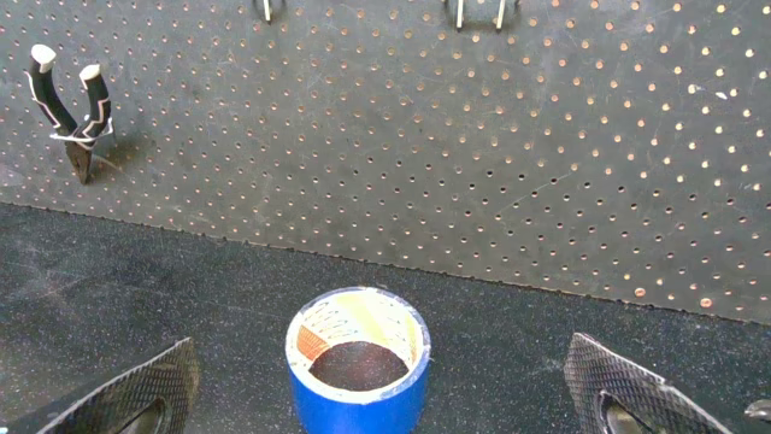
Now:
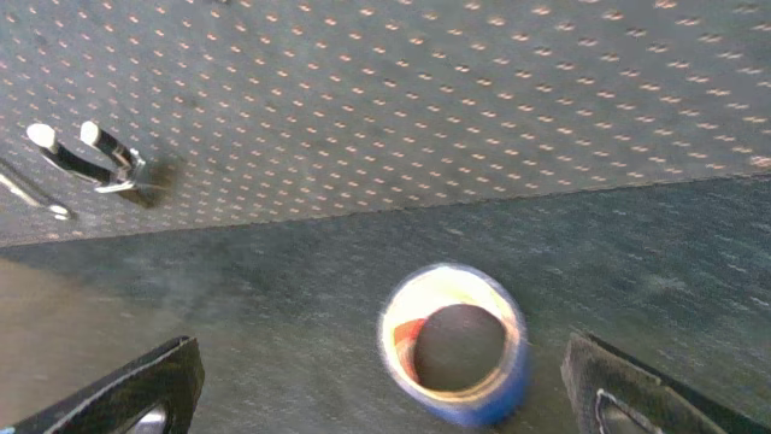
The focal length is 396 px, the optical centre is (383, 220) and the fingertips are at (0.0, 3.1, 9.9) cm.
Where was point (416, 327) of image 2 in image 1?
[318, 350]
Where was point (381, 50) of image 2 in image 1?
[373, 100]
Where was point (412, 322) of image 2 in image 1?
[318, 340]
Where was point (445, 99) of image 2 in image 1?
[411, 159]
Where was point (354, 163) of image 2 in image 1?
[312, 195]
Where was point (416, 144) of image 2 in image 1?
[374, 193]
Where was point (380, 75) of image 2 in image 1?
[365, 121]
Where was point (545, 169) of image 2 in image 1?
[474, 250]
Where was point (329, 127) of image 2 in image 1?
[304, 153]
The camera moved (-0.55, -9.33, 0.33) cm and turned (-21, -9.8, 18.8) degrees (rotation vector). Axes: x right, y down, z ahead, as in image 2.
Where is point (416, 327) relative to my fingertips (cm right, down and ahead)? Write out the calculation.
Same point in image 1: (318, 350)
Lens distortion: small
Corrected for the turn = (318, 350) rotated by (21, 9.8, -18.8) degrees = (407, 204)
Shift in y = 204 - 327 = -123 px
Pixels from centre = 204 - 220 = -16 px
Depth = (focal length * move down - pixels from centre * move ahead) / shift = (396 * (-9.33) - (-16) * 0.33) / (-123) = (-3694.68 - (-5.28)) / (-123) = -3689.4 / (-123) = 30.0 cm
Right of the camera = (x - centre x) * depth / focal length = (416 - 383) * 30.0 / 396 = 2.5 cm
Down from the camera = (y - centre y) * depth / focal length = (327 - 220) * 30.0 / 396 = 8.1 cm
From the fingertips = (right, down, depth) - fingertips = (2.5, 8.1, 30.0) - (0.0, 3.1, 9.9) = (2.5, 5.0, 20.1) cm
Between the fingers? no
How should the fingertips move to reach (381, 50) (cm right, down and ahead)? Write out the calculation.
Same point in image 1: (373, 100)
Lens distortion: small
Corrected for the turn = (373, 100) rotated by (21, 9.8, -18.8) degrees = (372, -85)
Shift in y = -85 - 50 = -135 px
Pixels from centre = -85 - 220 = -305 px
Depth = (focal length * move down - pixels from centre * move ahead) / shift = (396 * (-9.33) - (-305) * 0.33) / (-135) = (-3694.68 - (-100.65)) / (-135) = -3594.03 / (-135) = 26.6 cm
Right of the camera = (x - centre x) * depth / focal length = (381 - 383) * 26.6 / 396 = -0.1 cm
Down from the camera = (y - centre y) * depth / focal length = (50 - 220) * 26.6 / 396 = -11.4 cm
From the fingertips = (right, down, depth) - fingertips = (-0.1, -11.4, 26.6) - (0.0, 3.1, 9.9) = (-0.1, -14.5, 16.7) cm
Between the fingers? no
